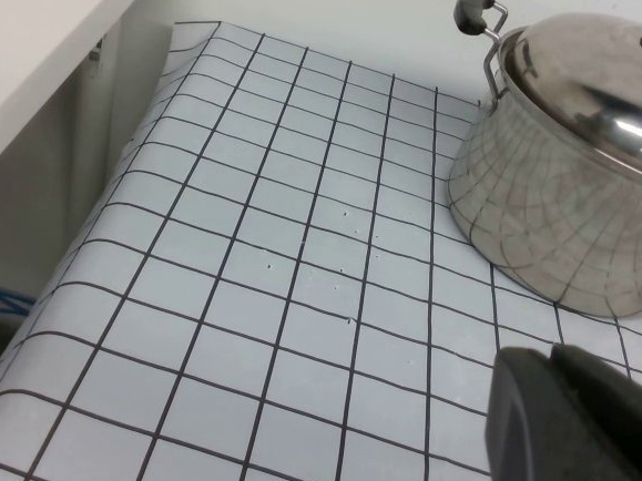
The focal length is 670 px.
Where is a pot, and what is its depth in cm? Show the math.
Position in the image: (544, 184)
Edges: (544, 20), (544, 296)
Size in the image = 296 - 20 = 276 px
Real size ≈ 21.0 cm
Depth = focal length × real size / size in the image = 670 × 21.0 / 276 = 51.0 cm
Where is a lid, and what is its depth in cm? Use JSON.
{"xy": [577, 62], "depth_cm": 46.6}
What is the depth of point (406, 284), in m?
0.484
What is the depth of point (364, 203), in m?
0.546
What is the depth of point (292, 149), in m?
0.581
